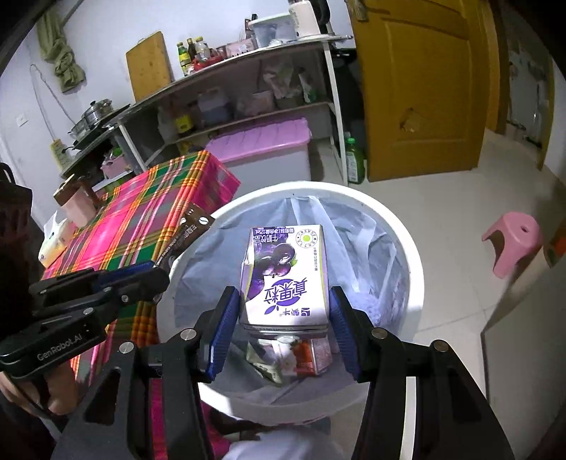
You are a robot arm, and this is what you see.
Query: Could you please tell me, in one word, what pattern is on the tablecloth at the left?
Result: Plaid
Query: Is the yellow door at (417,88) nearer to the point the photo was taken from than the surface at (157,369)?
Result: no
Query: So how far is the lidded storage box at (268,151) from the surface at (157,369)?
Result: About 883 millimeters, straight-line.
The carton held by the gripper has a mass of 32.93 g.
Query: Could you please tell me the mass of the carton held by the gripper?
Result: 32.93 g
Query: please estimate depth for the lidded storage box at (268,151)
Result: Its depth is about 846 millimeters.
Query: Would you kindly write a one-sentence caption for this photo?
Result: A robotic gripper holds a small purple and white carton above a lined bin in a kitchen area.
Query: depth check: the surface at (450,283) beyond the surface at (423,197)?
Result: no
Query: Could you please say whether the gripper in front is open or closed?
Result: Partly open, gripping a carton
